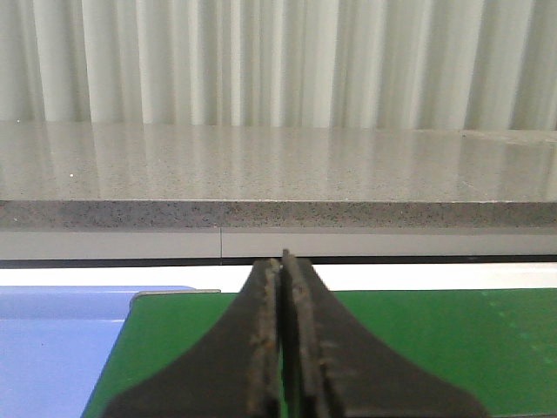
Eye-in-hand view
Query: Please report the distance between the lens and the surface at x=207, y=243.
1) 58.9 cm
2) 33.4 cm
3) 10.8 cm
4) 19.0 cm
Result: 1
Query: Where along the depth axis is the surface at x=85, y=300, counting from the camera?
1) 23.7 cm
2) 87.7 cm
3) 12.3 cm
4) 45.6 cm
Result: 4
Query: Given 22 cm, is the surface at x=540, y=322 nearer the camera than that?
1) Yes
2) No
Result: 2
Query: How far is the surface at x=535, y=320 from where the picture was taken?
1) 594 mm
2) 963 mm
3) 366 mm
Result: 3
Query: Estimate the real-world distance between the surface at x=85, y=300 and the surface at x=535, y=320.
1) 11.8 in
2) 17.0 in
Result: 2
